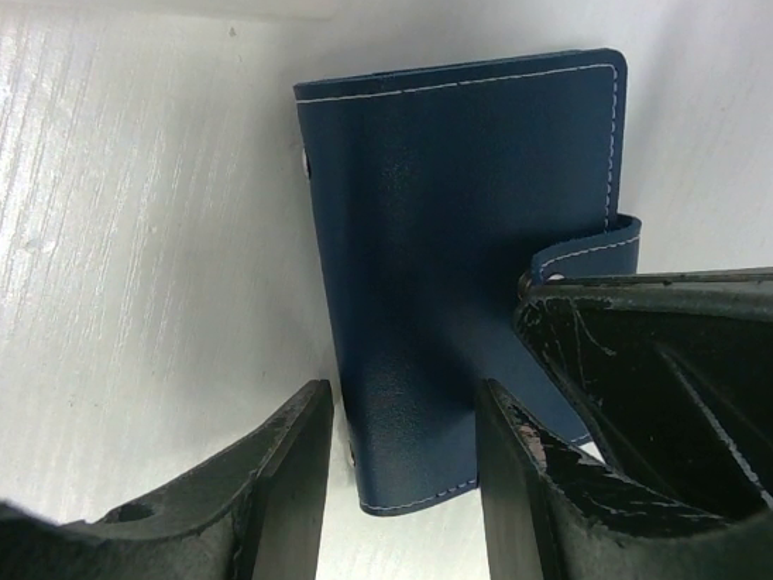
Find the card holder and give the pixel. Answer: (466, 232)
